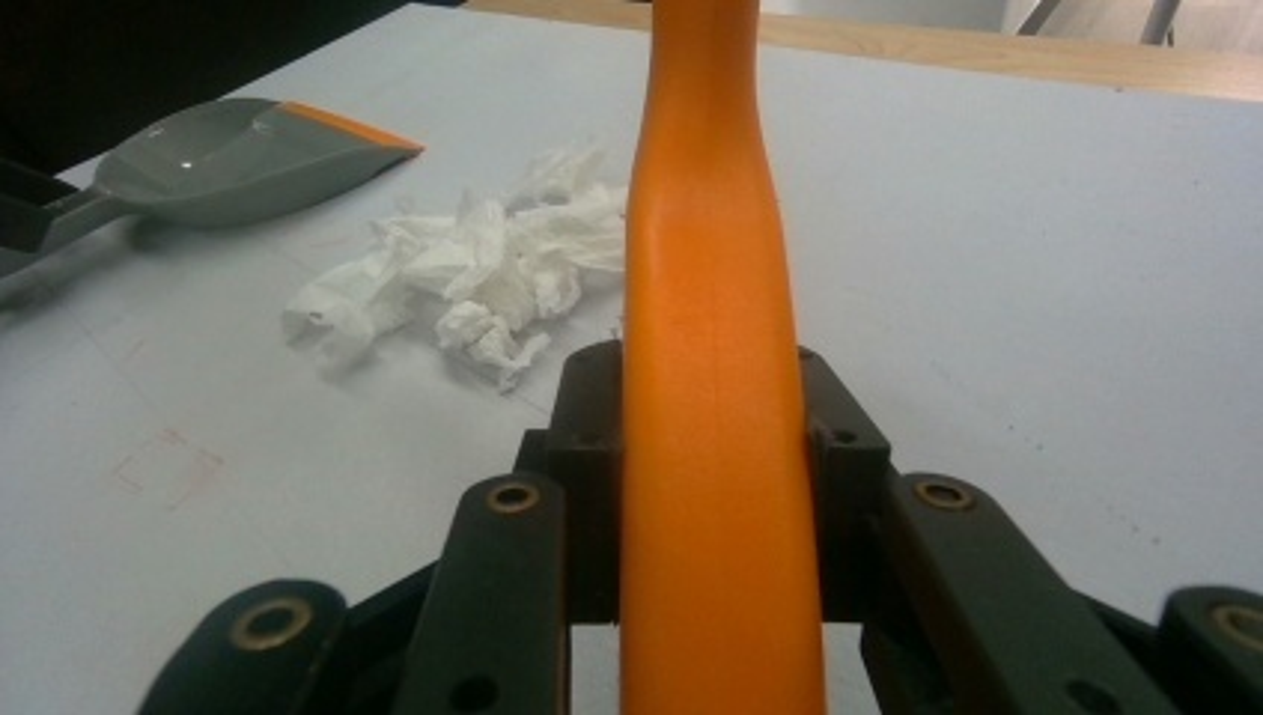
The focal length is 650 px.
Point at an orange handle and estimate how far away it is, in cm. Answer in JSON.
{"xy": [722, 591], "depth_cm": 6.9}
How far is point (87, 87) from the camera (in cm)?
51.9
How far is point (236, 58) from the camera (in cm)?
57.9
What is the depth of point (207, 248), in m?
0.360
